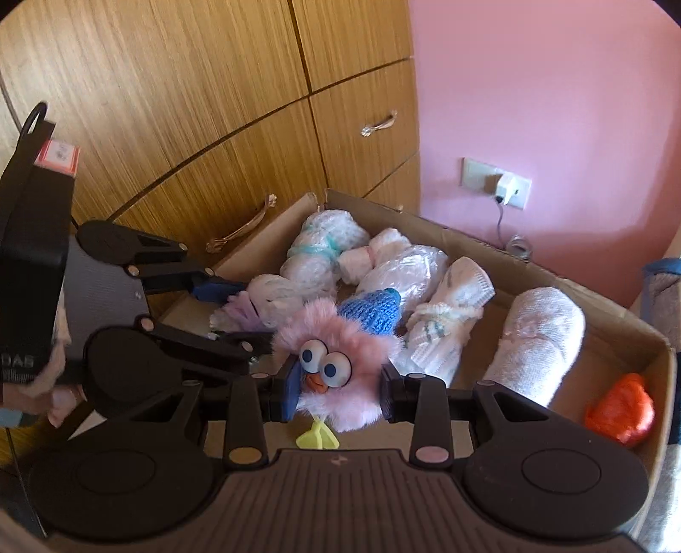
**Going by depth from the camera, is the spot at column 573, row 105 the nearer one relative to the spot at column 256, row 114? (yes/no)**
No.

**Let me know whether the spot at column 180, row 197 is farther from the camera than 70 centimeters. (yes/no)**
No.

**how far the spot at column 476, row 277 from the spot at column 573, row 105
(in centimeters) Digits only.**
54.1

